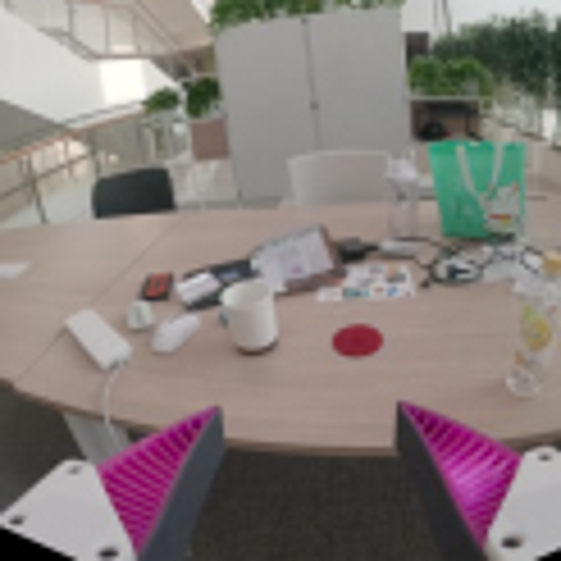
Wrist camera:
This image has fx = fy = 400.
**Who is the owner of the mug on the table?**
The photo cannot show that.

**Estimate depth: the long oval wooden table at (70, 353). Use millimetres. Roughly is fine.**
763 millimetres

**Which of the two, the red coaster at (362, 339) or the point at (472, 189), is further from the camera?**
the point at (472, 189)

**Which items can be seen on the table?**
A mug, a bag, a red disc, cables, a computer mouse and a power strip or adapter-like white block.

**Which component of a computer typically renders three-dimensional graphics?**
The graphics processing unit.

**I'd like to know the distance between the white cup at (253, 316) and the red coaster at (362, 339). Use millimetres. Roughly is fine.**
199 millimetres

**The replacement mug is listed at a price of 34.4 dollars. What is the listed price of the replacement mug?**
The replacement mug is listed at 34.4 dollars.

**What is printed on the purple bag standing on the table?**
The bag is green, not purple.

